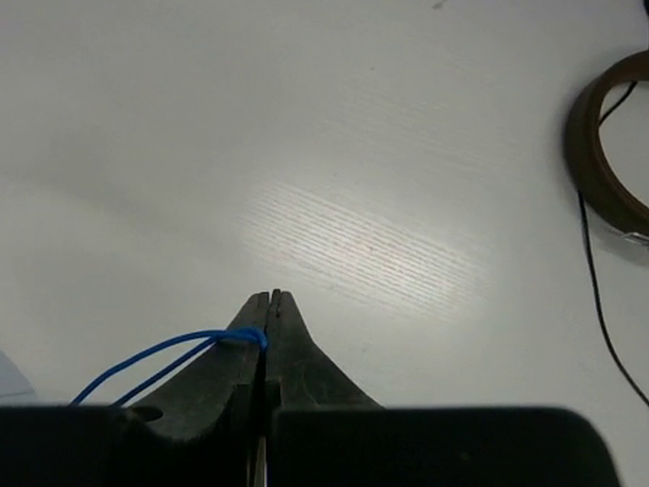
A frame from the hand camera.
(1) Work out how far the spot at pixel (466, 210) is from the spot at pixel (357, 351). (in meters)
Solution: 0.126 m
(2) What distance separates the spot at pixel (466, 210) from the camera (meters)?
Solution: 0.407 m
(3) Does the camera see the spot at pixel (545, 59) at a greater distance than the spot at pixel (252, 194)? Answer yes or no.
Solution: yes
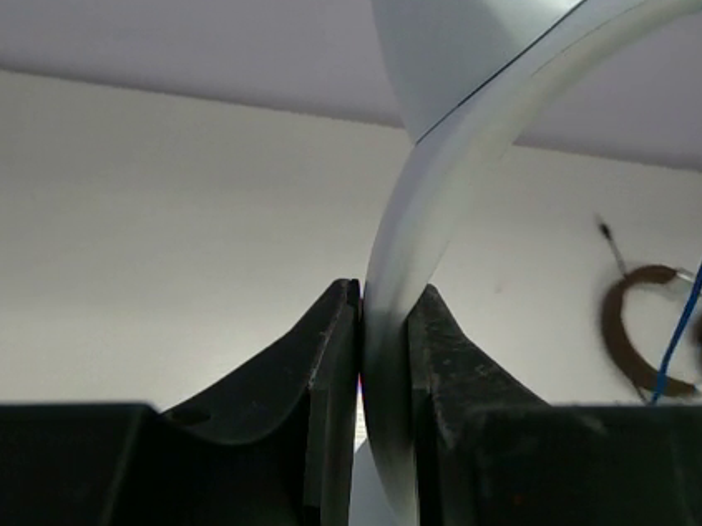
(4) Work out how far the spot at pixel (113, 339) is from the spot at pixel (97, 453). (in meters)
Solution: 0.543 m
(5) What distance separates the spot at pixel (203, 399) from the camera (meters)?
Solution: 0.085 m
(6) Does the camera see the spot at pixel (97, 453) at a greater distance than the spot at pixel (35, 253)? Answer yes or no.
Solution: no
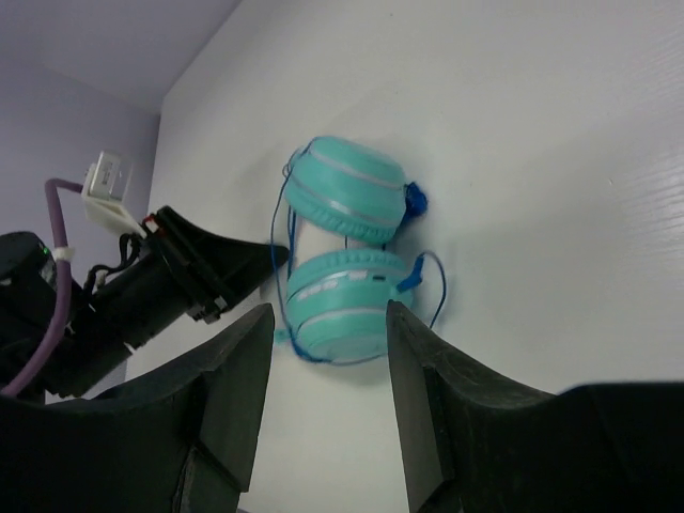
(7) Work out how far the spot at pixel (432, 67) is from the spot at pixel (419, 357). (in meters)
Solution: 0.283 m
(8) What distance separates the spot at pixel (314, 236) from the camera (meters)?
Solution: 0.383 m
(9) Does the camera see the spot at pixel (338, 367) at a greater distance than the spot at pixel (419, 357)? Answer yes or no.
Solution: yes
